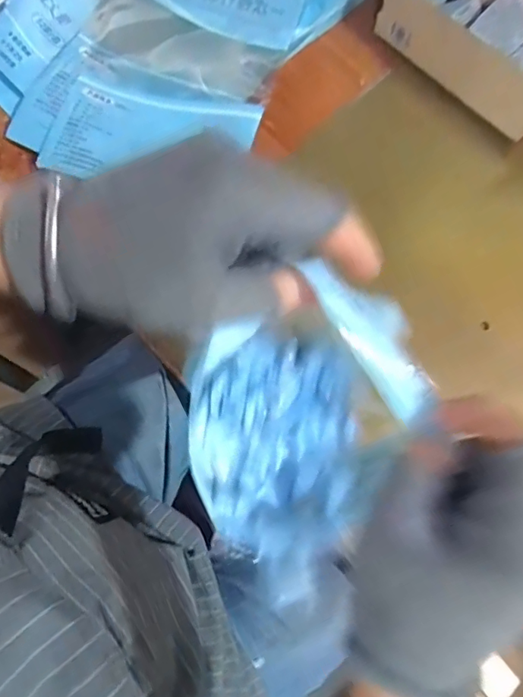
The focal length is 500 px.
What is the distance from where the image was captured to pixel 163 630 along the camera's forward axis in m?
0.360

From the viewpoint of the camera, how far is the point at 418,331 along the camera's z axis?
668 mm

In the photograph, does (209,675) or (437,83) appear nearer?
(209,675)

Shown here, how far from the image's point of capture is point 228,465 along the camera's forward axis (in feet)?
0.785

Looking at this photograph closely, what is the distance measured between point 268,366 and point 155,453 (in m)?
0.298

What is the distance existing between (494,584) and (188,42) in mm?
568

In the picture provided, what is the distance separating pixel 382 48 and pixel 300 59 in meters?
0.098

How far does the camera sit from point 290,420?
24.0 cm

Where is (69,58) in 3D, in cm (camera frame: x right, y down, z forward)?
(-20.6, -30.7, 54.2)

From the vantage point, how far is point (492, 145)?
587mm

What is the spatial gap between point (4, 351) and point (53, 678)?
0.671m

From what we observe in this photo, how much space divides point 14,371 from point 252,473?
689 millimetres

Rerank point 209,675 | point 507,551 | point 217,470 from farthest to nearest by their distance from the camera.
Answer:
point 209,675 > point 217,470 > point 507,551

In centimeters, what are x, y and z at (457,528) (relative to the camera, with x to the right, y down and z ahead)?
(7.1, 6.7, 18.8)

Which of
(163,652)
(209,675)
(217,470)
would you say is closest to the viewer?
(217,470)

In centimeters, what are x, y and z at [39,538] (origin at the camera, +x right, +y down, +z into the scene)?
(-16.0, 13.8, 34.3)

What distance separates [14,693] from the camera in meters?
0.184

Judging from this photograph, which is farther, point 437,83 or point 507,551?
point 437,83

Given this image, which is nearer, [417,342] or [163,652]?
[163,652]

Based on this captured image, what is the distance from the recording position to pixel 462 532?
0.610 feet

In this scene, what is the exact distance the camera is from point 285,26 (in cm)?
57.1

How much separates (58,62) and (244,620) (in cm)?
59.2

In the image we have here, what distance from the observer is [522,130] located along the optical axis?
563 millimetres
